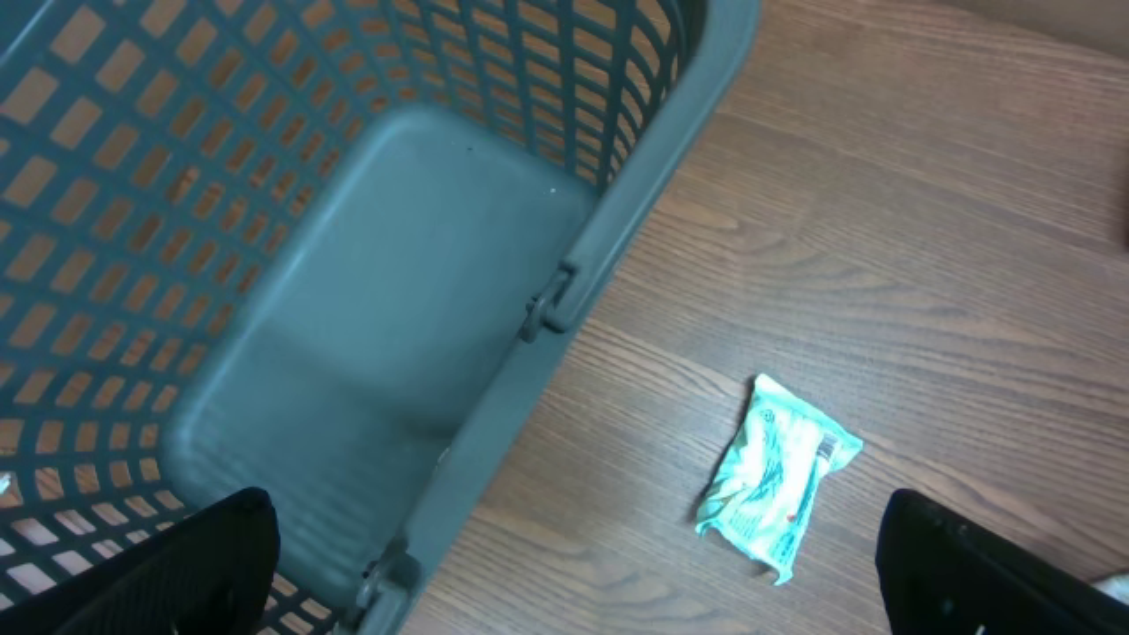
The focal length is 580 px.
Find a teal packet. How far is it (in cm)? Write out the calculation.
Pixel: (789, 447)
Edge pixels: (736, 546), (812, 407)
Span in the image = √((812 − 736)² + (546 − 407)²) = 158 px
Actual span ≈ 11.5 cm
Depth = focal length × actual span ÷ span in the image = 580 × 11.5 ÷ 158 = 42.2 cm
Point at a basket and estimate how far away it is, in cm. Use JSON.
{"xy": [330, 186], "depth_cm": 46.6}
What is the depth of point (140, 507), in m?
0.387
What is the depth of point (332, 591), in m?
0.415
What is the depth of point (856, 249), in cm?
45.7
